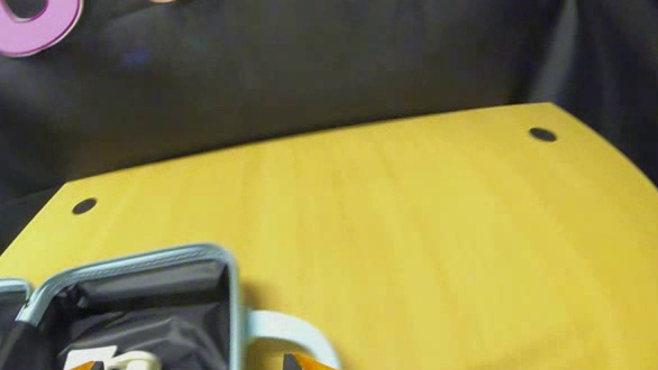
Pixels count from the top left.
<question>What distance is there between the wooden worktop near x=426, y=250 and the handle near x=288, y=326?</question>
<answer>0.201 metres</answer>
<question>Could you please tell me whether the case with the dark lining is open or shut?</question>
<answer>It is open</answer>
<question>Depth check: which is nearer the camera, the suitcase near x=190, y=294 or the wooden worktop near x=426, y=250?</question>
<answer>the suitcase</answer>
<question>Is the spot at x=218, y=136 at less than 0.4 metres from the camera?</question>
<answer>no</answer>
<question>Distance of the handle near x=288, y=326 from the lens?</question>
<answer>0.272 metres</answer>
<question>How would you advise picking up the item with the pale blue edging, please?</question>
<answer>Close it securely first so nothing falls out, then lift it by its curved handle.</answer>
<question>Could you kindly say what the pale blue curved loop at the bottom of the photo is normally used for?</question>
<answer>Carrying the case</answer>
